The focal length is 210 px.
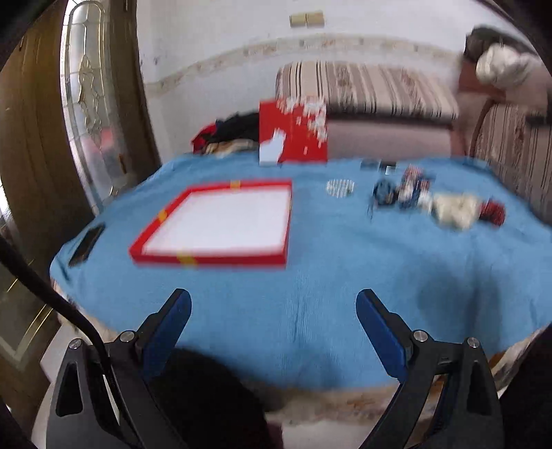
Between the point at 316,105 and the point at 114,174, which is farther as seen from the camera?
the point at 114,174

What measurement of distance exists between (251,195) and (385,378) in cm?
42.5

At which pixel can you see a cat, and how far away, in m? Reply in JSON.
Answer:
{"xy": [272, 150], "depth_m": 0.696}

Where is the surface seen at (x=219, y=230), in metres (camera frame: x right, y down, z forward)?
(-0.096, -0.001, 0.360)

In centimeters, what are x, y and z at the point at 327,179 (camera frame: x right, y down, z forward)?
(13.6, -13.2, 52.3)

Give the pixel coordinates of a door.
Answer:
[31,137]

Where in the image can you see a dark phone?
(86,243)

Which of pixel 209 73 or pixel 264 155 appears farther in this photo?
pixel 209 73

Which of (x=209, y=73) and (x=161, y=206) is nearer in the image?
(x=161, y=206)

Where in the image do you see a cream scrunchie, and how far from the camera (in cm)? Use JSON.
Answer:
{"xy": [455, 207], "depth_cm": 30.6}

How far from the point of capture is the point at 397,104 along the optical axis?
566 mm

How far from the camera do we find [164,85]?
0.997 meters

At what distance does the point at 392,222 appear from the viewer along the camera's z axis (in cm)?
33.3

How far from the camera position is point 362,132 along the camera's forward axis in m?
0.682

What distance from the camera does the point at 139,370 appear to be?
0.049m

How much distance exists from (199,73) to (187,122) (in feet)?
1.080

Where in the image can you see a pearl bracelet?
(340, 188)

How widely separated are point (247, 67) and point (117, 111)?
0.774 m

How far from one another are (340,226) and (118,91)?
4.475 ft

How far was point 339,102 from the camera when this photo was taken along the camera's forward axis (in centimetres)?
62.9

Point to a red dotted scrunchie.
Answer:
(493, 212)

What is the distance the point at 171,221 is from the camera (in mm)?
413

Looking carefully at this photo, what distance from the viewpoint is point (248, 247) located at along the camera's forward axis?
0.313 metres
